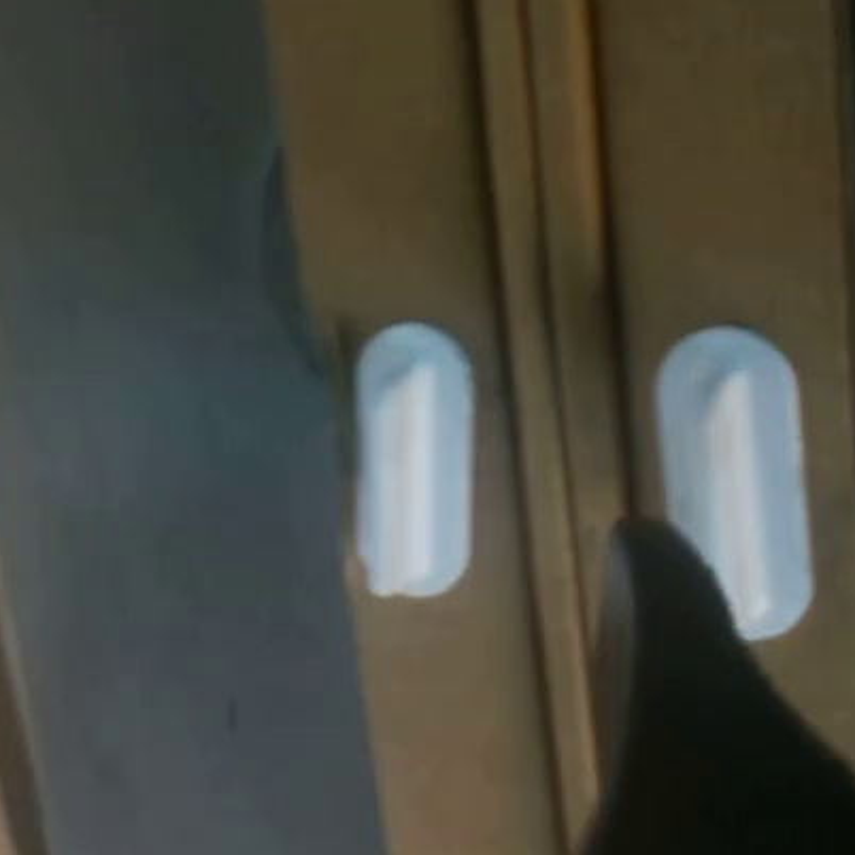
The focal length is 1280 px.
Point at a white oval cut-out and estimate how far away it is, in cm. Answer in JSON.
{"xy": [728, 405], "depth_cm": 15.6}
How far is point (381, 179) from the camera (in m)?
0.167
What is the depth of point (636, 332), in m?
0.161
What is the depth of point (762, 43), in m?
0.149
